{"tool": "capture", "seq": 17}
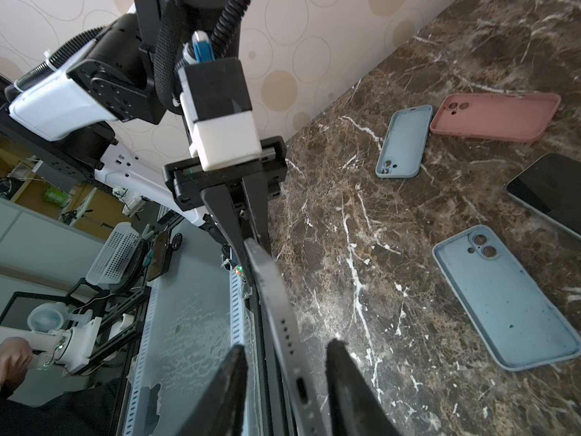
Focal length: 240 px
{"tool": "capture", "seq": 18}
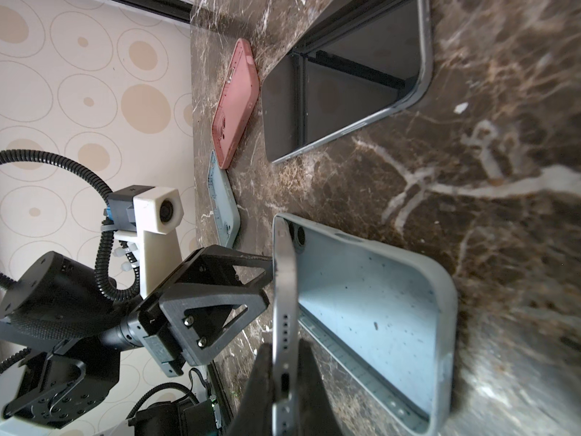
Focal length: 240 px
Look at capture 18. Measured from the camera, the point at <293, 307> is 7.1 cm away.
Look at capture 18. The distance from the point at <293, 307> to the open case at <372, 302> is 8.1 cm.
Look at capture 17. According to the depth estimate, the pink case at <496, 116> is 38.4 cm from the camera.
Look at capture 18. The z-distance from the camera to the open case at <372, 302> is 13.6 cm.
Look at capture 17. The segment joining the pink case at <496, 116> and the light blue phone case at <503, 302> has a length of 26.9 cm.
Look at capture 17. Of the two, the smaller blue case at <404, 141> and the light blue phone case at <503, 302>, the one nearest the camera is the light blue phone case.
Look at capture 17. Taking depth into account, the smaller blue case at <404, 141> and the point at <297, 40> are 36.8 cm apart.
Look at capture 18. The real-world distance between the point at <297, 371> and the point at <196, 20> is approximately 61.7 cm.
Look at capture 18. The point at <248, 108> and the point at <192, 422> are 49.1 cm apart.
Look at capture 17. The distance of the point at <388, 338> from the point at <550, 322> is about 16.8 cm.
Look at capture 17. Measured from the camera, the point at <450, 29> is 52.5 cm away.
